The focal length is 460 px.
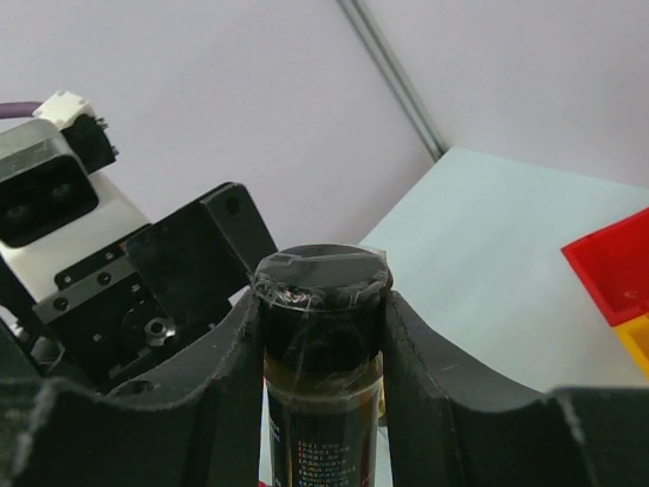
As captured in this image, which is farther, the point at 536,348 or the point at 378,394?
the point at 536,348

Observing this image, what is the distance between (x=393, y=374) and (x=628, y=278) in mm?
553

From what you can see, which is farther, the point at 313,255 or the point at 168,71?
the point at 168,71

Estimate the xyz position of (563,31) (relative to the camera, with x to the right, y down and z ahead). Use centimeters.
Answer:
(27.2, -24.2, 51.8)

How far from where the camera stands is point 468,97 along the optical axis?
0.751 m

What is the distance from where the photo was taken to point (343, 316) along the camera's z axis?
0.121 metres

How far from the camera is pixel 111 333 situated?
220 millimetres

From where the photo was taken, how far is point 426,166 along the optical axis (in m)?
0.957

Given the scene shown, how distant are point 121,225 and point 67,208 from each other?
2.4 cm

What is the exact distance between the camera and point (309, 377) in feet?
0.422

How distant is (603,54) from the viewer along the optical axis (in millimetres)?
502

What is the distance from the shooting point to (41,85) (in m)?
0.638

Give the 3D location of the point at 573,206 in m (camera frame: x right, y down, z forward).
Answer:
(0.363, -0.054, 0.663)

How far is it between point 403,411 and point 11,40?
73.4 centimetres

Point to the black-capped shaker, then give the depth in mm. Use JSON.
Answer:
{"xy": [322, 432], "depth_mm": 138}

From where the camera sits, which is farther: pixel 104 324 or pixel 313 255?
pixel 104 324

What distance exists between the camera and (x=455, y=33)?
658 millimetres

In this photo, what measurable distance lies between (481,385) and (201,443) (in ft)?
0.142
